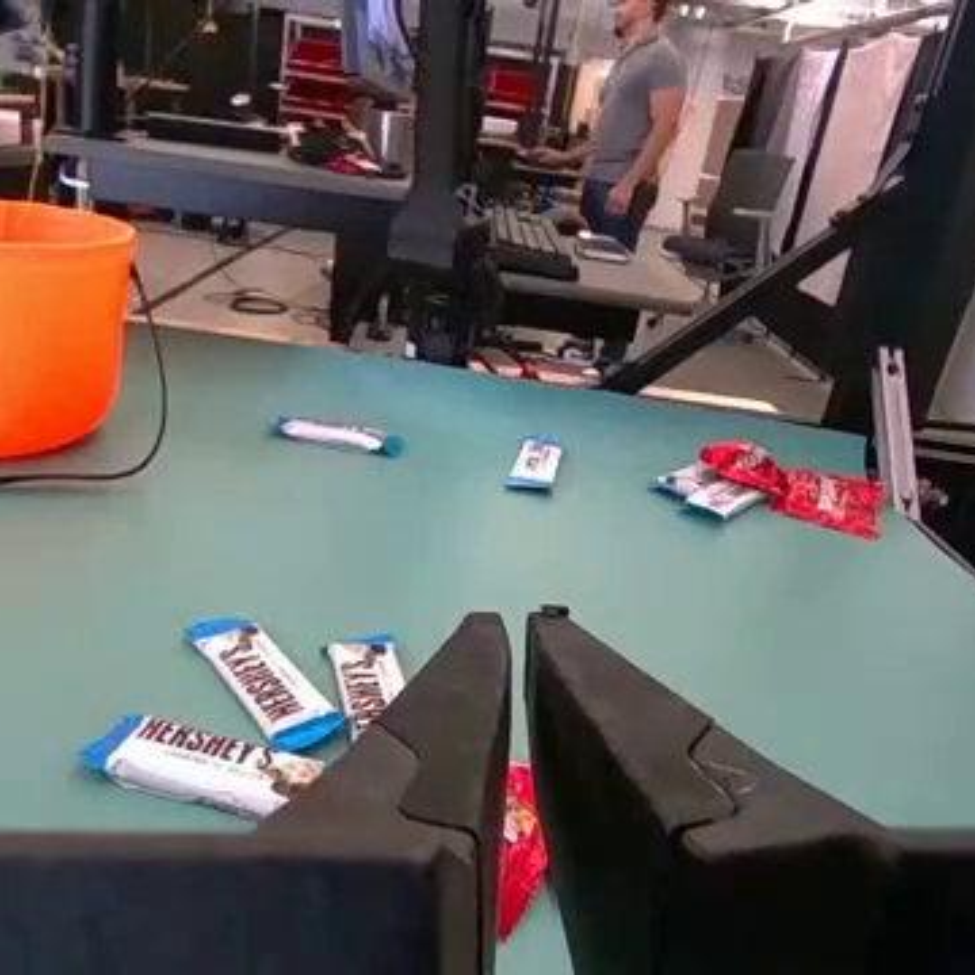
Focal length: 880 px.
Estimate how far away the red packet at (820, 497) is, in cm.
62.1
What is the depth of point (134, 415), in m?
0.61
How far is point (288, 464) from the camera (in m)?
0.58
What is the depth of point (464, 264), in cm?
70.5
